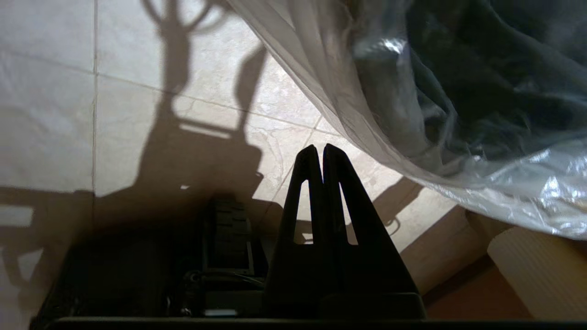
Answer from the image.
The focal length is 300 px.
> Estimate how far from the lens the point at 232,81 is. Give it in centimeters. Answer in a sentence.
The scene depth at the point at 232,81 is 40.9 cm.
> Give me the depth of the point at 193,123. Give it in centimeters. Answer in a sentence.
The distance between the camera and the point at 193,123 comes out to 44.2 cm.
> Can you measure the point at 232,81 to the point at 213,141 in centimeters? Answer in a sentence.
The 3D distance between the point at 232,81 and the point at 213,141 comes to 10.6 cm.
